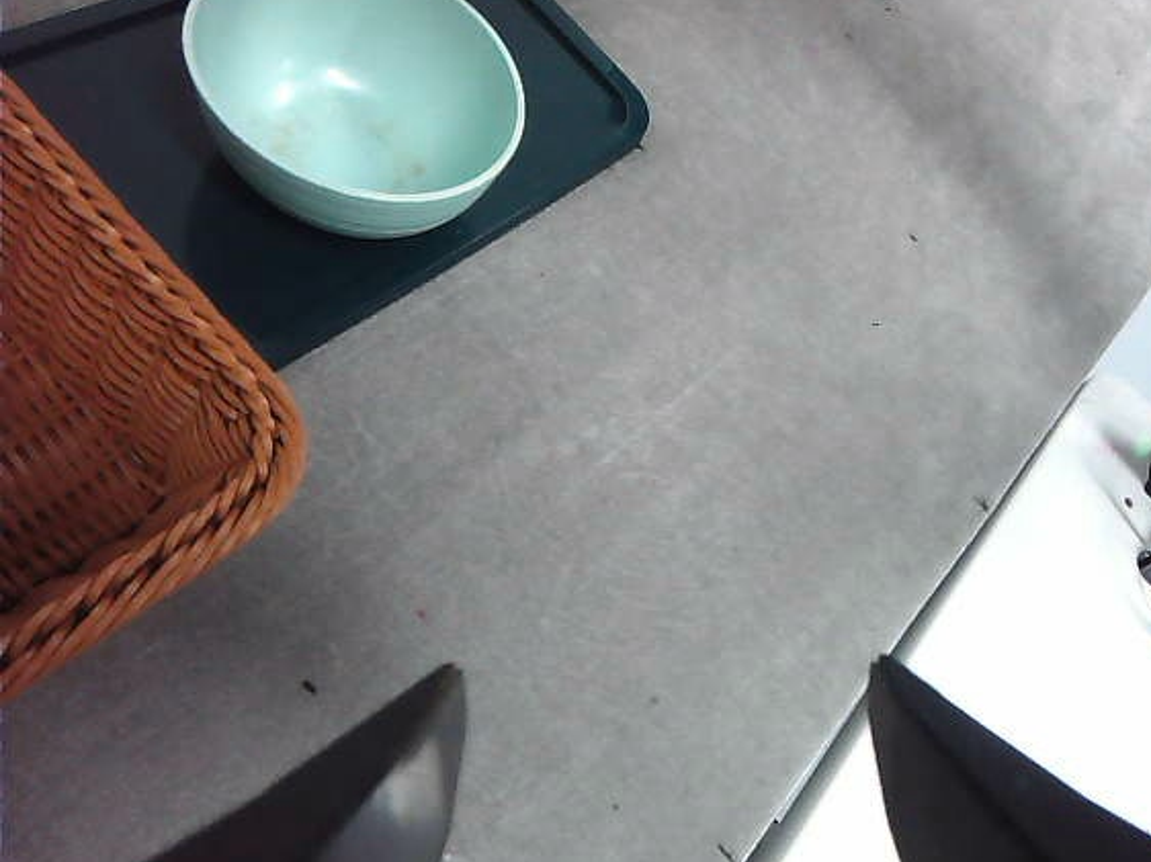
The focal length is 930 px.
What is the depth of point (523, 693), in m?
0.335
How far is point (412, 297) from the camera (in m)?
0.383
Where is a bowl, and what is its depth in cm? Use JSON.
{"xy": [353, 95], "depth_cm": 40.0}
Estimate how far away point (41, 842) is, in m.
0.263
